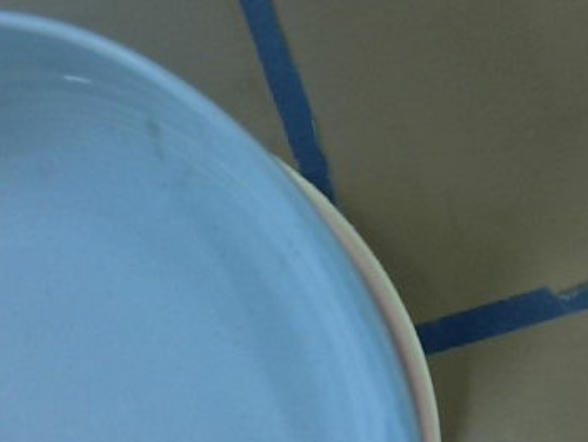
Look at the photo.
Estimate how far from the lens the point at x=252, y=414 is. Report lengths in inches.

Maybe 6.6 in.

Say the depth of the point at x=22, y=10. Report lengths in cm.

That's 25.7 cm.

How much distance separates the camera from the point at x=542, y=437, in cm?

The point at x=542, y=437 sits about 22.6 cm away.

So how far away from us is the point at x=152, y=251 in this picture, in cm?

Around 16.7 cm.

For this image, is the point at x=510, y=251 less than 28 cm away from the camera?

yes

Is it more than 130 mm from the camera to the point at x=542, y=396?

yes

